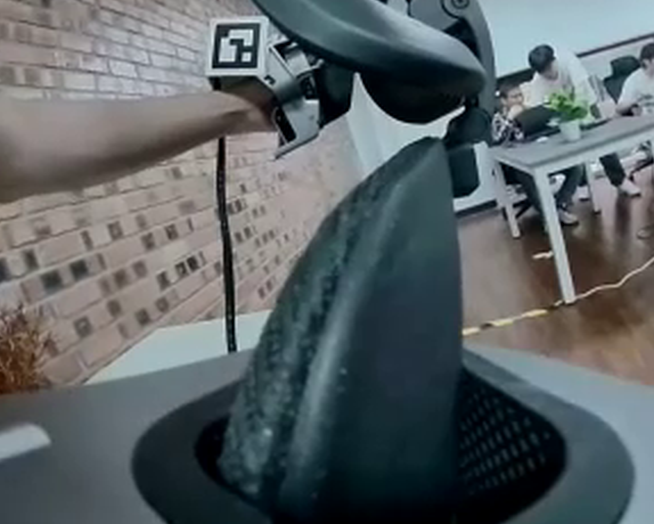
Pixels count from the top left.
- What's the camera's distance to the point at (270, 272)?
- 5.2 ft
- In three-dimensional space, how far apart are the point at (270, 272) and the point at (329, 178)?
- 4.1 ft
- Roughly how far is the point at (538, 85) from the point at (133, 46) in the actual scene?
- 8.8 ft
- Find the depth of the point at (329, 178).
- 8.5 ft
- I'm wondering how far the point at (479, 249) is from the point at (536, 28).
- 8.3 ft
